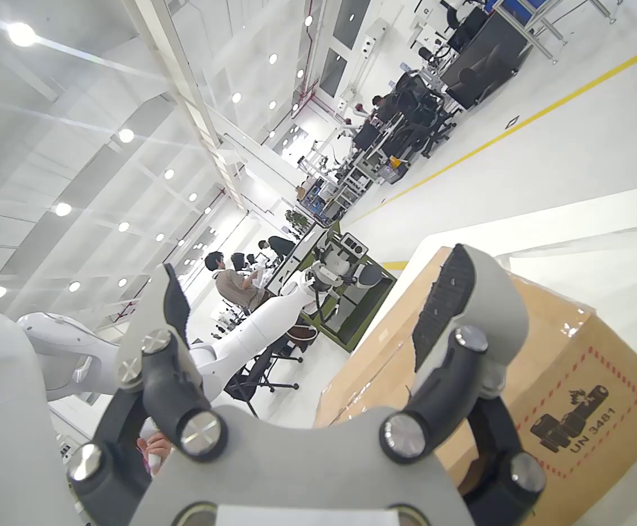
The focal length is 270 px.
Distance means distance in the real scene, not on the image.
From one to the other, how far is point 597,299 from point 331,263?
41.2 centimetres

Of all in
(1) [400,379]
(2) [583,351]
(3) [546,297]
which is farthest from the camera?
(1) [400,379]

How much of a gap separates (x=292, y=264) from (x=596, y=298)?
183.6cm

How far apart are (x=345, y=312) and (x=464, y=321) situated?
6.533ft

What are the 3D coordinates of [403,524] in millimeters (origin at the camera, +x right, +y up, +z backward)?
(15, -45, -45)

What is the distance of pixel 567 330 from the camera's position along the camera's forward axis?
0.576 feet

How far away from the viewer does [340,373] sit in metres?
0.443

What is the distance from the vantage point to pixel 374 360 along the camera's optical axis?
1.243 feet

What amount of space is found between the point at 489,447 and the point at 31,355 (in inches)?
18.67

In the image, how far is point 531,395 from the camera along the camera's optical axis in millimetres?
176

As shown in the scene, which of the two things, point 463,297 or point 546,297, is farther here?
point 546,297

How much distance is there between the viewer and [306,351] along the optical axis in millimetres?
2896

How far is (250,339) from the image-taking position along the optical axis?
603mm

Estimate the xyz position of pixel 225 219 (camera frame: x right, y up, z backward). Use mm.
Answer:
(-2241, 1043, -6337)

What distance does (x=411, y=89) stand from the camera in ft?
11.220

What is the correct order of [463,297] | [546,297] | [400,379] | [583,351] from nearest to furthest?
[463,297] < [583,351] < [546,297] < [400,379]

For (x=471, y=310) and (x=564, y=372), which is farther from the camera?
(x=564, y=372)

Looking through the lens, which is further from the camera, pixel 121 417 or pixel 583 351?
pixel 583 351

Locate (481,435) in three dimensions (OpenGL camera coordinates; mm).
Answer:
(45, -48, -73)

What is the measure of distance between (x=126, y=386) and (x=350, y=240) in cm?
57.8

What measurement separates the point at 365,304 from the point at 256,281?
4.557 ft

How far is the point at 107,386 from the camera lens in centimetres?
46.2

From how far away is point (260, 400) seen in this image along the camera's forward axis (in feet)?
9.980
